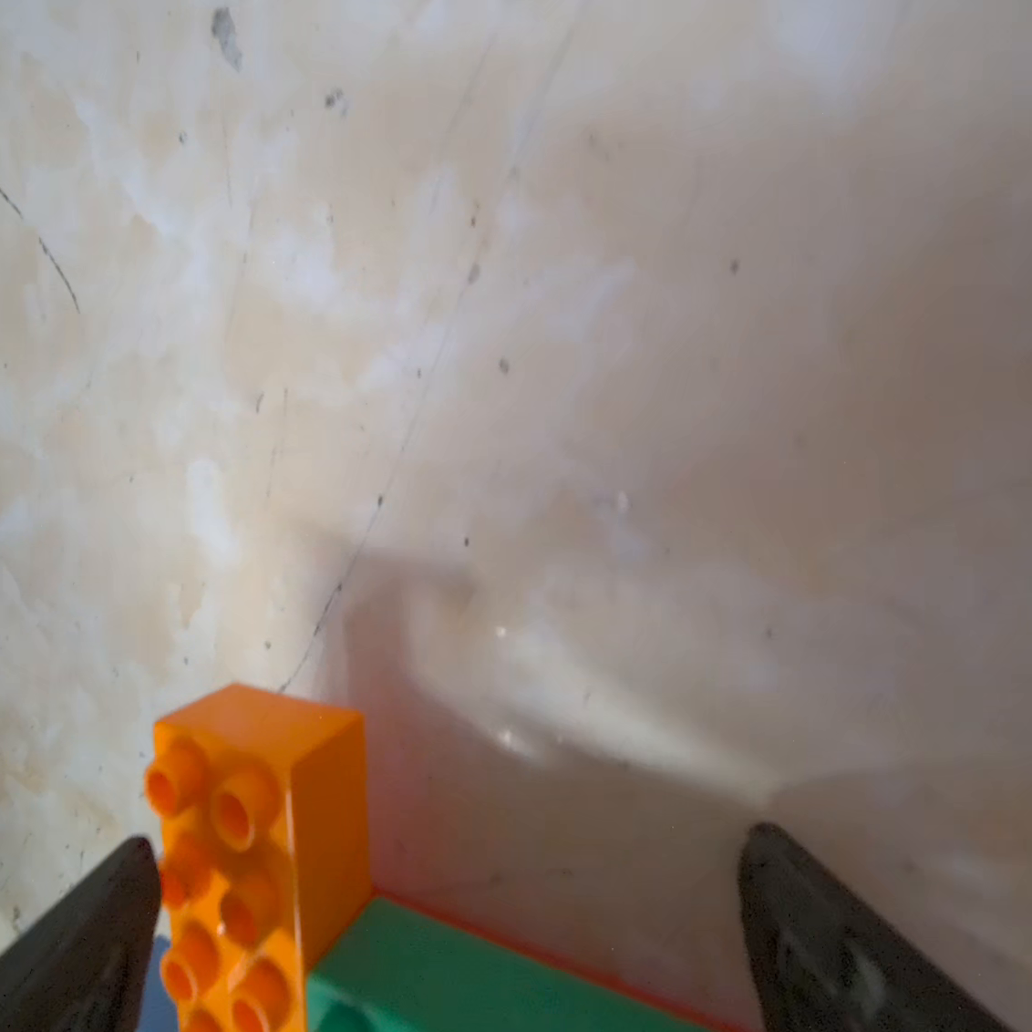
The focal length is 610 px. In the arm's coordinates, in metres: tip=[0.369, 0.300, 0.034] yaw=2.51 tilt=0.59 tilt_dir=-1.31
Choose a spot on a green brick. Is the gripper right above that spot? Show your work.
Green brick: at (482, 997)
Spot straight below the gripper: (501, 798)
Gap right in the picture ~ 0.006 m (measured in the arm's xy plane; from this camera angle, the point appears left of the landing spot)
Gap up in the picture ~ -0.019 m
Picture right, in the arm's axes = (cos(yaw), sin(yaw)) = (cos(2.51), sin(2.51)) = (-0.807, 0.590)
Picture up, in the arm's axes = (-sin(yaw), cos(yaw)) = (-0.590, -0.807)
Move = gap right * picture right + gap up * picture up = 0.006 * (-0.807, 0.590) + (-0.019) * (-0.590, -0.807) = (0.006, 0.019) m
New position = tip + move = (0.369, 0.300) + (0.006, 0.019) = (0.375, 0.319) m
Distance to move = sqrt(0.006**2 + 0.019**2) = 0.01992 m
Lined up (within 0.02 m)? 0.01992 < 0.02, so yes
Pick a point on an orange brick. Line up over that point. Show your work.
Orange brick: at (255, 892)
Spot straight below the gripper: (501, 798)
Gap right in the picture ~ -0.025 m
Gap up in the picture ~ -0.002 m
Picture right, in the arm's axes = (cos(yaw), sin(yaw)) = (cos(2.51), sin(2.51)) = (-0.807, 0.590)
Picture up, in the arm's axes = (-sin(yaw), cos(yaw)) = (-0.590, -0.807)
Move = gap right * picture right + gap up * picture up = -0.025 * (-0.807, 0.590) + (-0.002) * (-0.590, -0.807) = (0.021, -0.013) m
New position = tip + move = (0.369, 0.300) + (0.021, -0.013) = (0.390, 0.287) m
Distance to move = sqrt(0.021**2 + (-0.013)**2) = 0.025 m
Lined up to begin with (within 0.02 m)? 0.025 >= 0.02, so no
